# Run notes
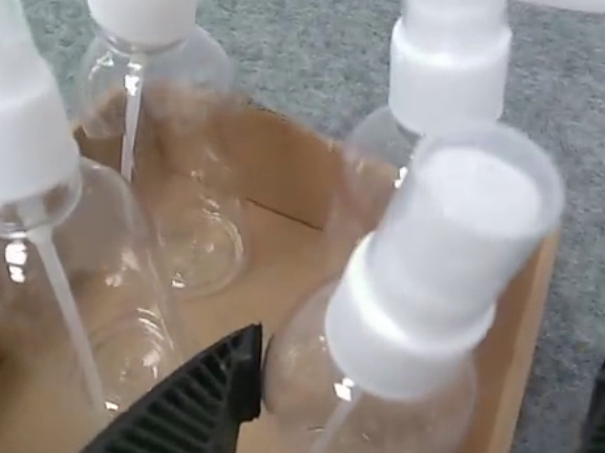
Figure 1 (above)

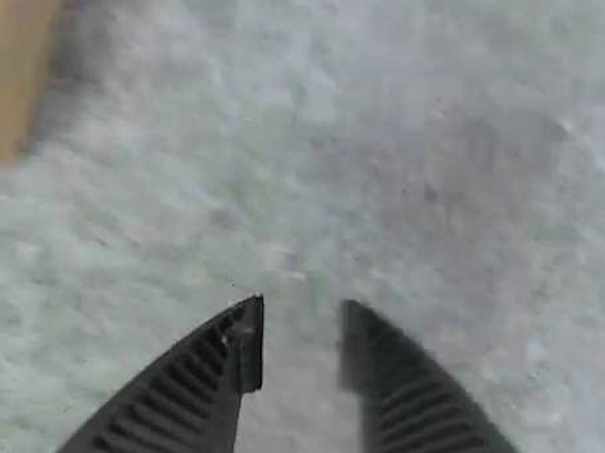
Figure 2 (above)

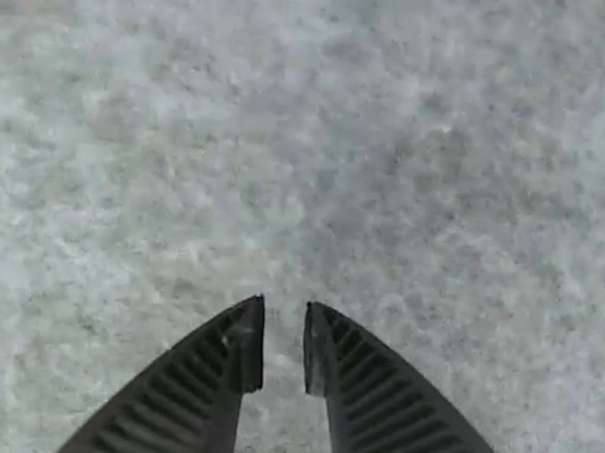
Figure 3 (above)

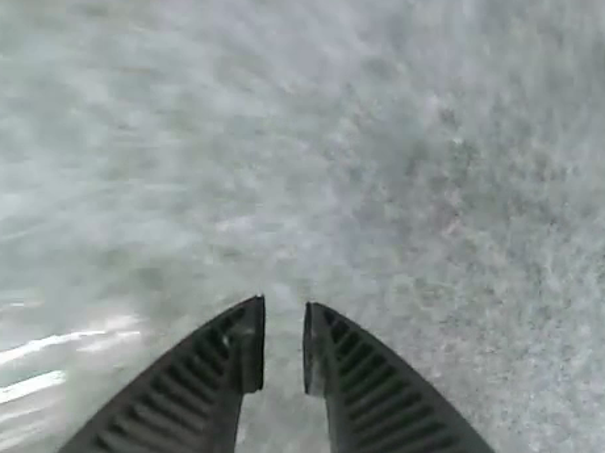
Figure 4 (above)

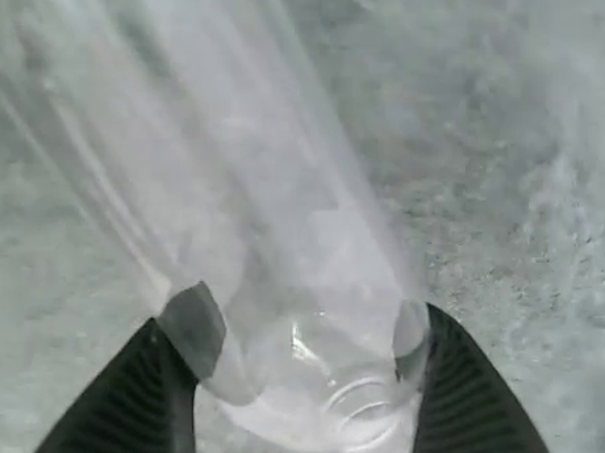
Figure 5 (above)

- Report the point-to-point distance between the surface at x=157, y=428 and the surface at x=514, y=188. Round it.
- Approx. 0.20 m.
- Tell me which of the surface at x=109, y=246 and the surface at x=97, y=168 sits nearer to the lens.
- The surface at x=97, y=168.
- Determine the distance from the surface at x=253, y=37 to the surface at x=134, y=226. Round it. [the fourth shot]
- Approx. 0.07 m.
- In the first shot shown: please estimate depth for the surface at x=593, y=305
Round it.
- Approx. 0.23 m.
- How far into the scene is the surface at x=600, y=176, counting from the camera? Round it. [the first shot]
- Approx. 0.26 m.
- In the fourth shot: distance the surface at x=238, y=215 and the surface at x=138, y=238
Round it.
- Approx. 0.03 m.
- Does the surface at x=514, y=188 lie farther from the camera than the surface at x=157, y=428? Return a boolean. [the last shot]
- True
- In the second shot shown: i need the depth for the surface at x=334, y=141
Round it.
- Approx. 0.20 m.
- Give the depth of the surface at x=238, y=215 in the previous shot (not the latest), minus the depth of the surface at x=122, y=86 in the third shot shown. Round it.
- 0.03 m.
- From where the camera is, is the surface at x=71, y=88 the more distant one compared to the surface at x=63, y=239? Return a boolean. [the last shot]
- False
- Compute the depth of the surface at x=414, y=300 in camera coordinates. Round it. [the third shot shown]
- Approx. 0.16 m.
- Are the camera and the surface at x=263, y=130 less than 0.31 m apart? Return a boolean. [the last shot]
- True
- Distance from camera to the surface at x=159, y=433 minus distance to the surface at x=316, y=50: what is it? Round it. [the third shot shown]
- Approx. -0.06 m.
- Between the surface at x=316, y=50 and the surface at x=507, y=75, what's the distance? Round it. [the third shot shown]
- Approx. 0.05 m.
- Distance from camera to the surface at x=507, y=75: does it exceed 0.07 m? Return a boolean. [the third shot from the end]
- True
